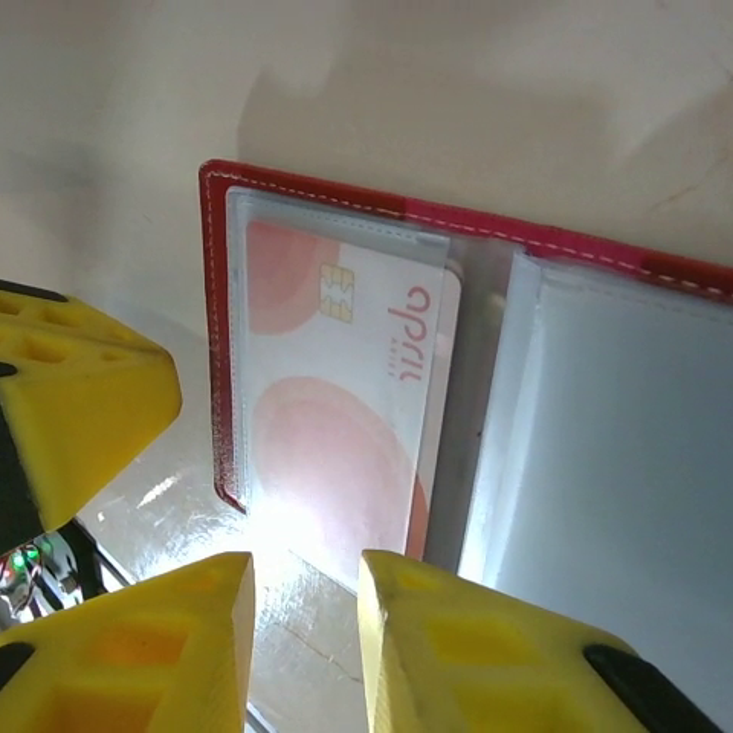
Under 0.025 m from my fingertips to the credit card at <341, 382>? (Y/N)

N

